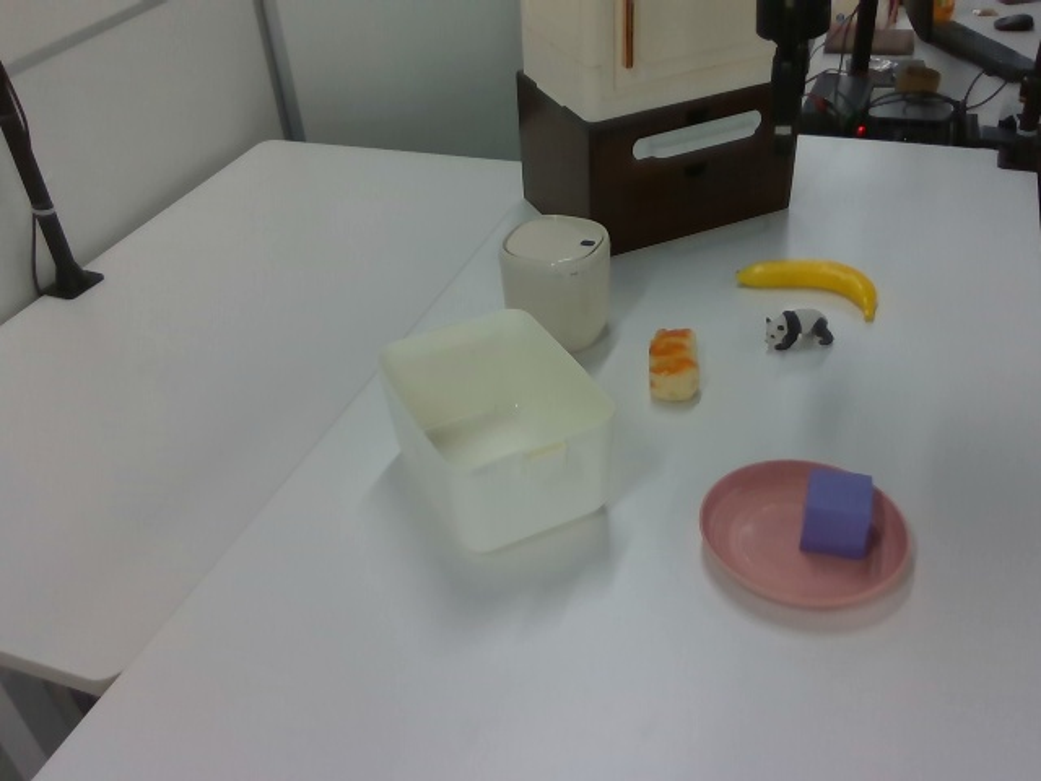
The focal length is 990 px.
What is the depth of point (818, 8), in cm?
98.4
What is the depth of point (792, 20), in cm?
98.8
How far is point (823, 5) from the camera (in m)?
0.99
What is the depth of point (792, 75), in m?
0.99
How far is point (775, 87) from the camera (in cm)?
100.1
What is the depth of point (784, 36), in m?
1.00
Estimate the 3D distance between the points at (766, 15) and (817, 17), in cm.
4.9
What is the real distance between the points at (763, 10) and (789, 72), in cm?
7.1
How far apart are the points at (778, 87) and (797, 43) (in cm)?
4.9
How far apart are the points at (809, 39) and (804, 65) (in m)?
0.03
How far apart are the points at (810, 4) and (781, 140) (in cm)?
13.7
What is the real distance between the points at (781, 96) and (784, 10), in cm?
8.2
